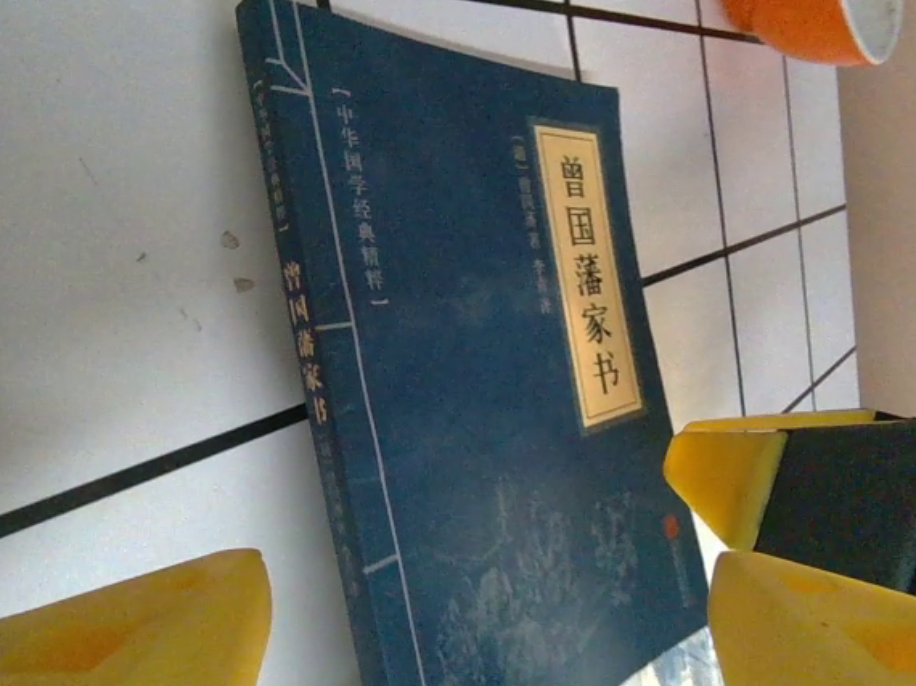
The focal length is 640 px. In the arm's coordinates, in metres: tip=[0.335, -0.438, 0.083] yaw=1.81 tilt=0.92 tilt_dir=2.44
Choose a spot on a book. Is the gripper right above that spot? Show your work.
Book: pixel (518, 547)
Where the gripper would land: (261, 508)
Gap right in the image ~ 0.056 m
Gap up in the image ~ -0.015 m
Image right, in the arm's axes = (cos(yaw), sin(yaw)) = (cos(1.81), sin(1.81)) = (-0.237, 0.972)
Image up, in the arm's axes = (-sin(yaw), cos(yaw)) = (-0.972, -0.237)
Move = gap right * image right + gap up * image up = 0.056 * (-0.237, 0.972) + (-0.015) * (-0.972, -0.237) = (0.001, 0.058) m
Goal = tip + move = (0.335, -0.438) + (0.001, 0.058) = (0.336, -0.380) m
Length of the move = sqrt(0.001**2 + 0.058**2) = 0.058 m
Lined up (within 0.02 m)? 0.058 >= 0.02, so no
